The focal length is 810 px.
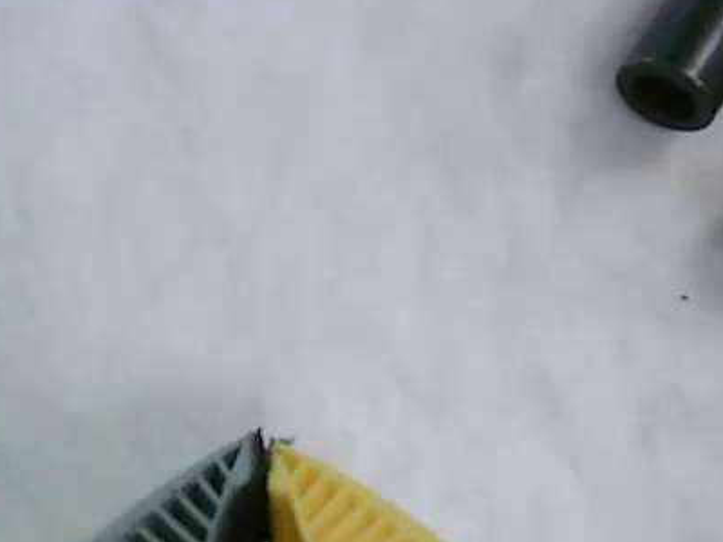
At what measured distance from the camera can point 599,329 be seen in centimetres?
14.7

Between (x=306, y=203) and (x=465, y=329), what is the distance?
0.038 metres

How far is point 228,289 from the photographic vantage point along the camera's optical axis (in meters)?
0.153

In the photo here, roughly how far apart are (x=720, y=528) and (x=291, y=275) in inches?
3.42

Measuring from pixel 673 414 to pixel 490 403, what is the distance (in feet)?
0.102

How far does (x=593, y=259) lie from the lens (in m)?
0.149

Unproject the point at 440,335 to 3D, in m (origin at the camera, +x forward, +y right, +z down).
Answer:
(0.149, 0.014, 0.012)

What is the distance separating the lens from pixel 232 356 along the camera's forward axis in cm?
15.0

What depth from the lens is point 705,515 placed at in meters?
0.142

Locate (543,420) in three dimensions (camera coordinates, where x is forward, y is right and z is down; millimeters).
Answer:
(146, 32, 27)

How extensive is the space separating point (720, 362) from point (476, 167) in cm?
5.5

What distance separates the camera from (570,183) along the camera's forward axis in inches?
6.00

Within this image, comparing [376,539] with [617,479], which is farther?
[617,479]

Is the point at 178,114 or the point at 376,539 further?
the point at 178,114

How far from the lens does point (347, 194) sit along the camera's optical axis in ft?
0.508

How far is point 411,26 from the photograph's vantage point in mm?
160

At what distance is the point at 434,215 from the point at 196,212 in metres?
0.045

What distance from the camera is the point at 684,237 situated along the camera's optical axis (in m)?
0.150

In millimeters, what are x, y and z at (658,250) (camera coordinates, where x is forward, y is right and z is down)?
(149, 53, -4)

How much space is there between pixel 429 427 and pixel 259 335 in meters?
0.036
